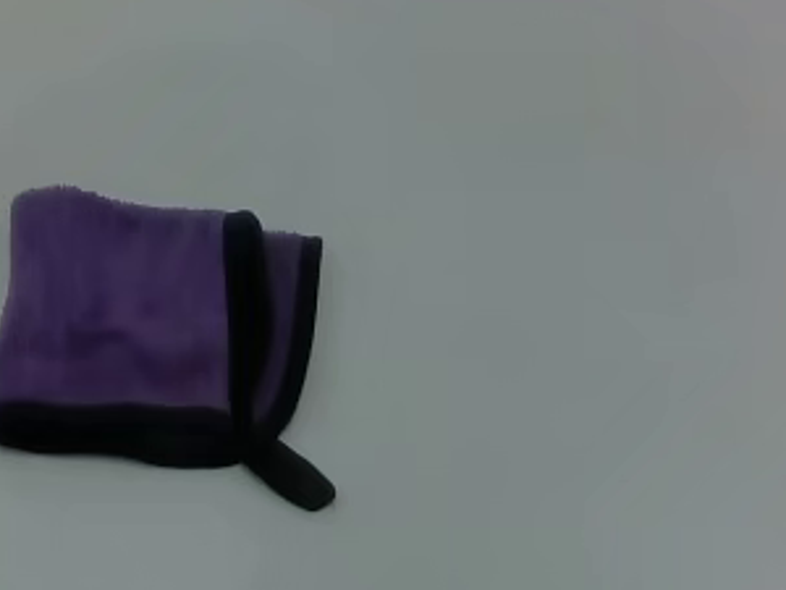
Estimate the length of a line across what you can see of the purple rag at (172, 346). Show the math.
Real size ≈ 11.2 cm
Endpoints: (0, 322), (304, 365)
Apparent size = √((304 - 0)² + (365 - 322)²) = 307 px
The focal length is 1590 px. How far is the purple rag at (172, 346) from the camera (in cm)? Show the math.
Depth = focal length · real size / apparent size = 1590 · 11.2 / 307 = 58.0 cm
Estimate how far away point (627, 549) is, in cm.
55.3
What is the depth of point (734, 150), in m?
0.66
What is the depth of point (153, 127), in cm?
65.7
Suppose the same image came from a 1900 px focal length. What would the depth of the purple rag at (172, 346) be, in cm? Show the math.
Depth = focal length · real size / apparent size = 1900 · 11.2 / 307 = 69.3 cm
